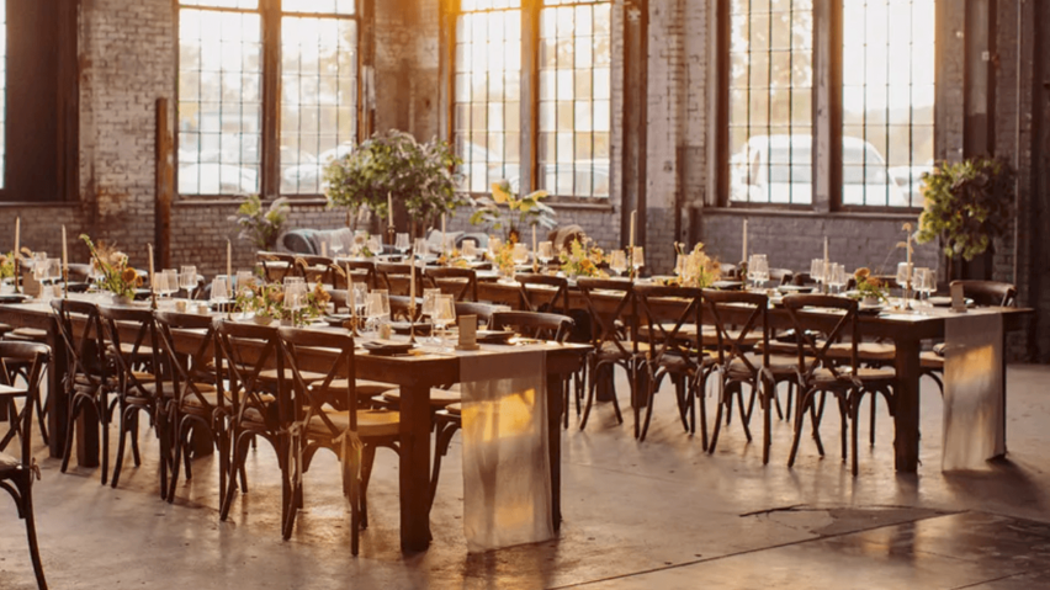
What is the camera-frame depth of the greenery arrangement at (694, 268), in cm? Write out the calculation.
Edges: (674, 268), (720, 268)
Physical span across the view ≈ 28.4 cm
Span in pixels = 720 - 674 = 46 px
Focal length ≈ 1610 px
Depth = focal length × physical span / span in pixels = 1610 × 28.4 / 46 = 994.0 cm
